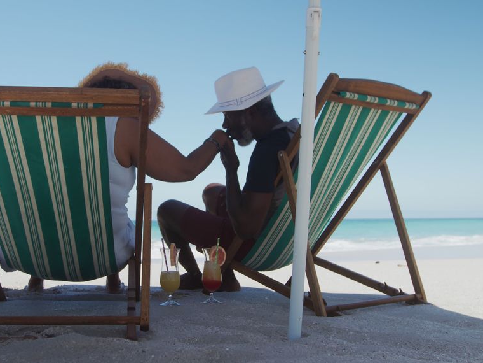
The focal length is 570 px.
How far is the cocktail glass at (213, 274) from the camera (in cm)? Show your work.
Endpoints: (213, 247), (213, 303)
Actual size ≈ 29.6 cm
Size in pixels = 303 - 247 = 56 px
Depth = focal length × actual size / size in pixels = 570 × 29.6 / 56 = 301.3 cm
